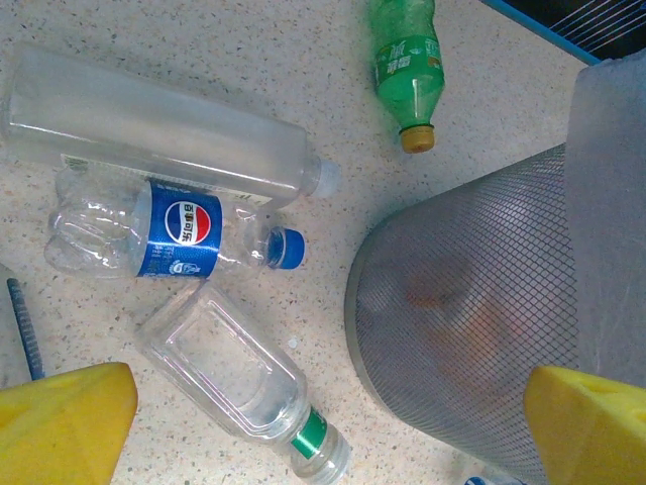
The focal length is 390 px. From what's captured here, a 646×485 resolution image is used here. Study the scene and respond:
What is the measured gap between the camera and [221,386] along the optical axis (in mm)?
225

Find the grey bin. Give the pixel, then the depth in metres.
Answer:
[454,303], 0.237 metres

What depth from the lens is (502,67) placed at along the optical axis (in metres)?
0.50

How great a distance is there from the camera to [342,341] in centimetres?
33.3

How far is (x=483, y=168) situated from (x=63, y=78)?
411 mm

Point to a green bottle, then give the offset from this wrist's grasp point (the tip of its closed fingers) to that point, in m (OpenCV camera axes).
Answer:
(409,61), offset (0.074, -0.193, 0.250)

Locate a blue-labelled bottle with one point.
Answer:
(182, 227)

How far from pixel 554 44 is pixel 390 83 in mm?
419

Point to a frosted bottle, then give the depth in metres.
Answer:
[151,126], 0.226 metres

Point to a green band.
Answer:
[310,433]

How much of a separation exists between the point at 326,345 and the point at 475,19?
441mm

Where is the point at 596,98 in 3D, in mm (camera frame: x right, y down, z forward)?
(96, -50, 137)

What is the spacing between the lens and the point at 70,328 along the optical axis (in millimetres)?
240

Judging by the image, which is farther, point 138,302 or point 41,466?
point 138,302

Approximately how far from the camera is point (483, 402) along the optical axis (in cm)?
21.8

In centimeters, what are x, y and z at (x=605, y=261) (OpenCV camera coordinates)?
(10.1, 0.7, 13.9)

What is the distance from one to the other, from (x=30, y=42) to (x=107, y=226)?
0.479 ft

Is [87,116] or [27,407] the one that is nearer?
[27,407]

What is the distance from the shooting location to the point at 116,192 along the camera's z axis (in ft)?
0.71

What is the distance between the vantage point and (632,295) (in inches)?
5.32

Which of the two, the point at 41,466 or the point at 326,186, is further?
the point at 326,186

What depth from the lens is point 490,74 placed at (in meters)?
0.49
